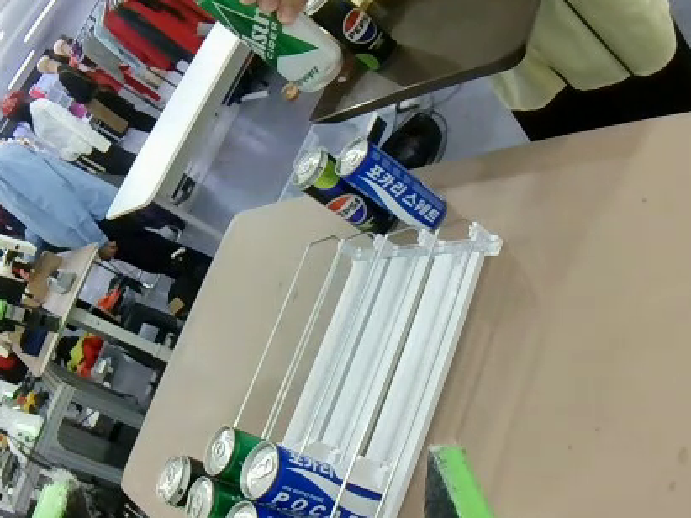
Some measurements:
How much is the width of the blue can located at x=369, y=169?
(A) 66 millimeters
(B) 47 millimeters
(B)
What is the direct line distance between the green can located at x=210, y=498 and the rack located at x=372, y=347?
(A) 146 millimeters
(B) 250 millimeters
(B)
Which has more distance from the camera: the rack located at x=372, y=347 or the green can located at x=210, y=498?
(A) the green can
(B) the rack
(B)
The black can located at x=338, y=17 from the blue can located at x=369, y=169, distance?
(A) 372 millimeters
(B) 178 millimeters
(B)
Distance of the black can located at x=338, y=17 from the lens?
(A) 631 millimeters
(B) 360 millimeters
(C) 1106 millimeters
(A)
